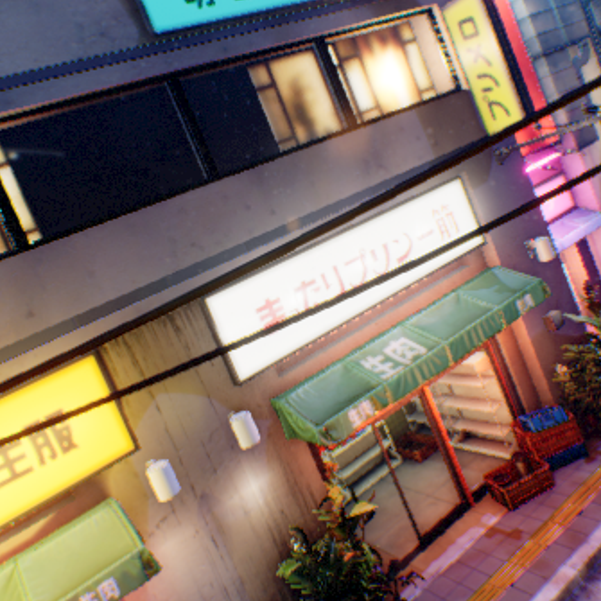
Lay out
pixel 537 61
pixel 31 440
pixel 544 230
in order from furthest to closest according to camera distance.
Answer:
pixel 537 61
pixel 544 230
pixel 31 440

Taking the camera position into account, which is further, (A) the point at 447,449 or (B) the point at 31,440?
(A) the point at 447,449

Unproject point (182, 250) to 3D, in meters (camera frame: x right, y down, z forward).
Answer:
(-1.61, -0.70, 7.62)

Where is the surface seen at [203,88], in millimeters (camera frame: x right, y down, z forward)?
(-1517, -3296, 8616)

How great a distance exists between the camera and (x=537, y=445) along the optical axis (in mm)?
10466

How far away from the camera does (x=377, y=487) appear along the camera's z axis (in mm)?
12243

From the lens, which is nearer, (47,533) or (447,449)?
(47,533)

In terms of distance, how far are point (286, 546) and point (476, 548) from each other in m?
3.11

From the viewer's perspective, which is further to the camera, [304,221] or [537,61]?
[537,61]

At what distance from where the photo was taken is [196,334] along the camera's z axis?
7954mm

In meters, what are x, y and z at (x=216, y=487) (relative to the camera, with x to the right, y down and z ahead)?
(-1.18, 2.52, 7.98)

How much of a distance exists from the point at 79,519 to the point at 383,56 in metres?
8.98

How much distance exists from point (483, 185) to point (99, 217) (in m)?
6.86

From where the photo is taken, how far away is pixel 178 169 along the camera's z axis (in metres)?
8.34

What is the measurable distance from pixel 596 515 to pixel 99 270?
8.06 metres

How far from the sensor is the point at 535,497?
10.0 m

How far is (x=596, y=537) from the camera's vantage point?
8685 millimetres

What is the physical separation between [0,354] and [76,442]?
4.58 ft

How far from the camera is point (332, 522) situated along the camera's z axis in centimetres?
871

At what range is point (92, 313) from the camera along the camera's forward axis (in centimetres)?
699

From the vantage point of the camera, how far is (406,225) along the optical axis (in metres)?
9.79

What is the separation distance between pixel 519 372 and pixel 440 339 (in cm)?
302

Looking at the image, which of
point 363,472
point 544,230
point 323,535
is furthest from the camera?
point 363,472
